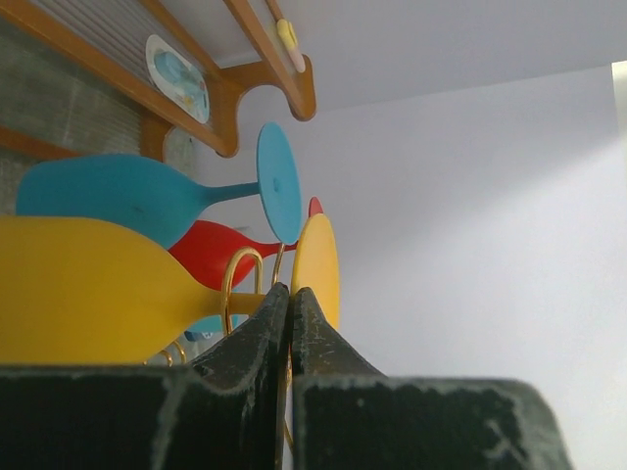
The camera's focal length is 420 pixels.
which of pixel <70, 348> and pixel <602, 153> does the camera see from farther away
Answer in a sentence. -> Of pixel <70, 348> and pixel <602, 153>, the more remote from the camera is pixel <602, 153>.
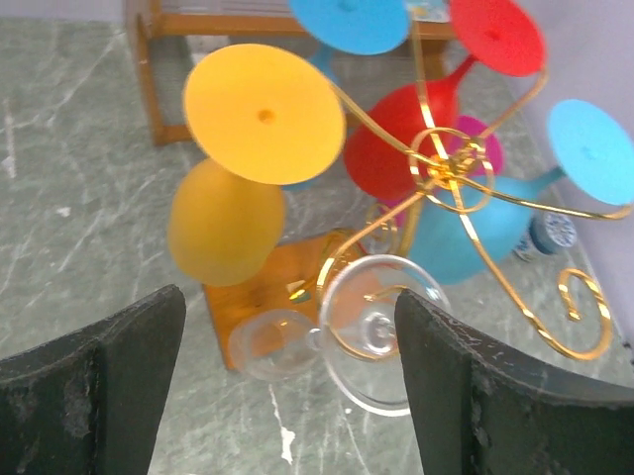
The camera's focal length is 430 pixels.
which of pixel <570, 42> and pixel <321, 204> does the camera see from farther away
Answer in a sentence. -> Of pixel <570, 42> and pixel <321, 204>, the more remote from the camera is pixel <570, 42>.
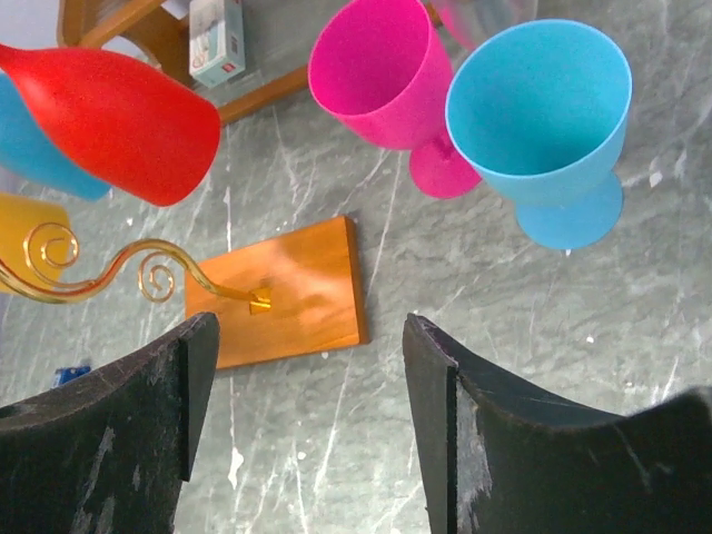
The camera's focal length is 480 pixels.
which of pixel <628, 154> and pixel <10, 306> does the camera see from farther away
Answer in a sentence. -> Of pixel <628, 154> and pixel <10, 306>, the more remote from the camera is pixel <10, 306>.
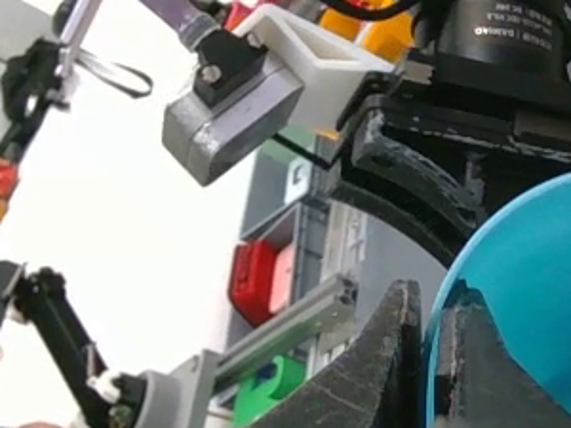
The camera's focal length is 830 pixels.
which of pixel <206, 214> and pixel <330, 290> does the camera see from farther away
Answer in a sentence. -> Of pixel <206, 214> and pixel <330, 290>, the more remote from the camera is pixel <206, 214>.
